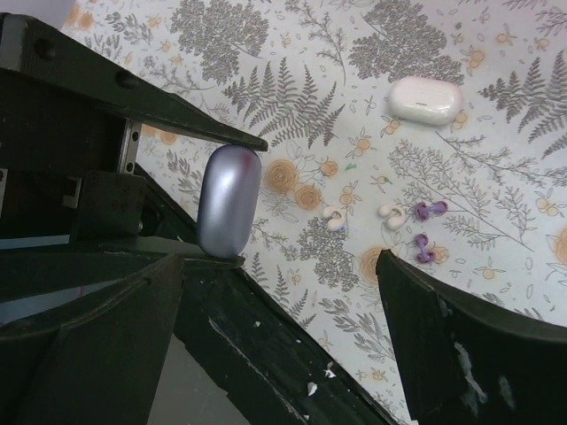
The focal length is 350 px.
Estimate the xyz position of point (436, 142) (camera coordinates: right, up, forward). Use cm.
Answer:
(14.9, 7.3, 33.9)

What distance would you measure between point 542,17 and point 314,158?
0.242 meters

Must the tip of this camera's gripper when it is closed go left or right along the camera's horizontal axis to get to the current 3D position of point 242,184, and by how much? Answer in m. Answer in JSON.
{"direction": "left", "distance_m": 0.020}

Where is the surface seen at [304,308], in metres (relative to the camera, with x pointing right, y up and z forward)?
(0.023, -0.101, 0.383)

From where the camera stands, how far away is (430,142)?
0.341 m

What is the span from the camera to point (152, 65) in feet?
1.576

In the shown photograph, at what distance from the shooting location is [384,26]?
36.2 centimetres

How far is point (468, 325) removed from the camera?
77mm

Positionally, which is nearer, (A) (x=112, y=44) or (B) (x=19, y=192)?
(B) (x=19, y=192)

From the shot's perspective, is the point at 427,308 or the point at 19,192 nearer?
the point at 427,308

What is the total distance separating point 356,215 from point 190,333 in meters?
0.256

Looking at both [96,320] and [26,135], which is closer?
[96,320]

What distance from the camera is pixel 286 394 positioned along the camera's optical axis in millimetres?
389

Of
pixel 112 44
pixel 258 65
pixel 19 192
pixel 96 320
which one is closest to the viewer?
pixel 96 320

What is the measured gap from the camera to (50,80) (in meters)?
0.138

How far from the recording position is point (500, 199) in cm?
31.7

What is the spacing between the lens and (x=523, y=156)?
311mm

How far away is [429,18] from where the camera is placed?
13.63 inches

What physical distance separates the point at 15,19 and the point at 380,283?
0.575 feet

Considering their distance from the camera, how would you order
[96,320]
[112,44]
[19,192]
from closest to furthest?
[96,320] → [19,192] → [112,44]

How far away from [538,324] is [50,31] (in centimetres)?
18.7

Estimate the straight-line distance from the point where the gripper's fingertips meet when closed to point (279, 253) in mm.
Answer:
249

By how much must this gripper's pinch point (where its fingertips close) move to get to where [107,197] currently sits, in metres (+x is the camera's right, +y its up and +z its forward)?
(-0.101, 0.030, 0.052)

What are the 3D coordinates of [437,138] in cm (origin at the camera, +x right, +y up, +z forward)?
(15.0, 7.6, 33.9)

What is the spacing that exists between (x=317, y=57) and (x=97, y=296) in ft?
1.205

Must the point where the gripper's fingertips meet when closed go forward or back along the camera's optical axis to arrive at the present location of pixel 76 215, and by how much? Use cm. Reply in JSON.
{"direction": "forward", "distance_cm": 3.7}

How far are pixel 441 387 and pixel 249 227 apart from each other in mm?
124
